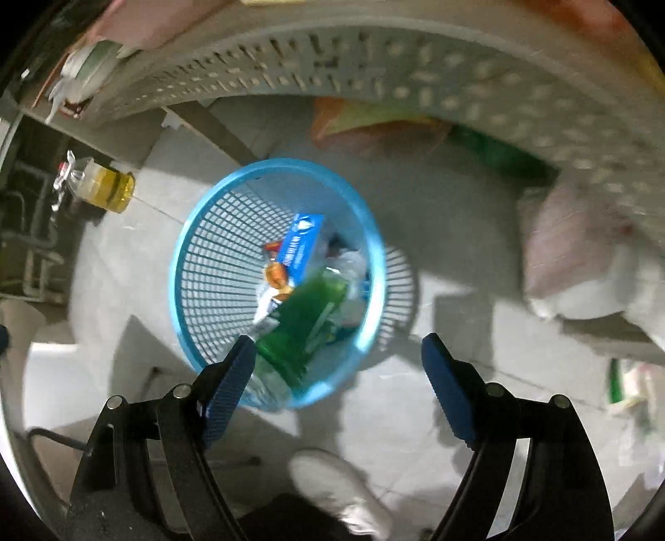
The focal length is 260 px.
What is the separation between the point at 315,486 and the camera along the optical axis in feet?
1.14

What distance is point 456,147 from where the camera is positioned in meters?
0.40

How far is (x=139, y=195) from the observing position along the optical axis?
629 millimetres

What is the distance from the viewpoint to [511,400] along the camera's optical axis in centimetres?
6.4

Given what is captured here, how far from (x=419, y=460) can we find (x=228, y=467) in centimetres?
42.5

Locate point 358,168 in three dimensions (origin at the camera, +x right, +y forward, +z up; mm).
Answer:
(40, 437, 196)

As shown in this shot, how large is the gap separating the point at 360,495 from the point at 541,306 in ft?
1.49

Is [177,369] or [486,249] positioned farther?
[177,369]

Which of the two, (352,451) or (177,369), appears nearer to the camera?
(352,451)

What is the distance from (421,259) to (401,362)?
0.17 meters

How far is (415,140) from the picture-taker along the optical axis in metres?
0.42

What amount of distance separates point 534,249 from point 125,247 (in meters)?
1.03

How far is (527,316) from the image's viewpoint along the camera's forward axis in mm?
346

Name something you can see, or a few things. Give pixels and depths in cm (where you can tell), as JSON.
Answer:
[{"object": "basket", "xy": [200, 216], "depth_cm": 28.3}, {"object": "green-labelled bottle", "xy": [303, 320]}]

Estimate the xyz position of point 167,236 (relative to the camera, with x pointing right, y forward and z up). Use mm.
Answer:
(-440, 558, 103)

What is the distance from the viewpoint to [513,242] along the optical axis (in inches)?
14.15

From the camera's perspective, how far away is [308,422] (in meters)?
0.41
